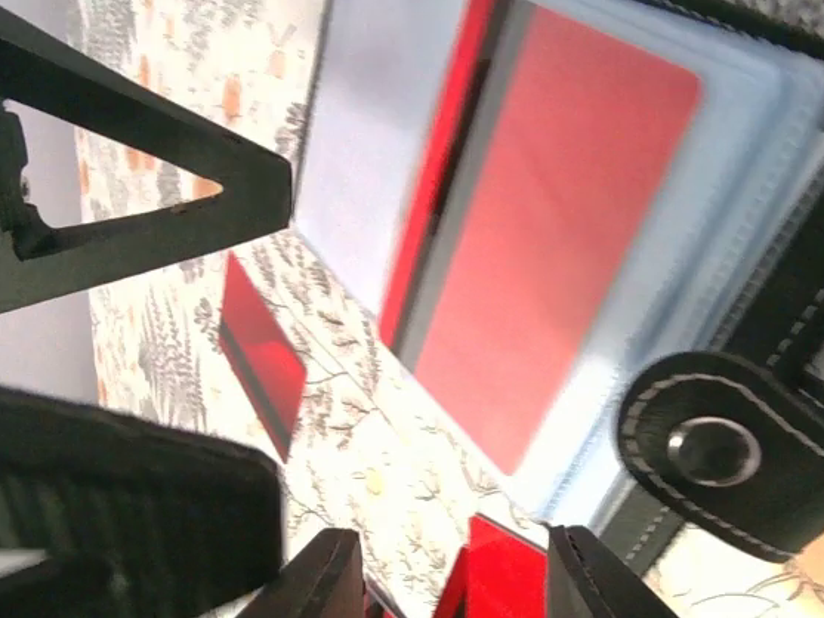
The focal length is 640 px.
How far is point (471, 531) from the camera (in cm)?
16.8
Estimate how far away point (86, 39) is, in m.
0.470
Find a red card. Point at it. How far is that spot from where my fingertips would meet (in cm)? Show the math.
Where the fingertips would meet: at (462, 559), depth ≈ 9.5 cm
Red card: at (601, 102), depth ≈ 10.4 cm
Forward = object depth - fingertip depth = 10.4 - 9.5 = 0.9 cm
Right of the fingertips ≈ 2.3 cm
Down from the fingertips ≈ -7.2 cm
Straight-line distance = √(forward² + right² + down²) = √(0.9² + 2.3² + (-7.2)²) = 7.6 cm
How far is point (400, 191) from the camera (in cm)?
15.3
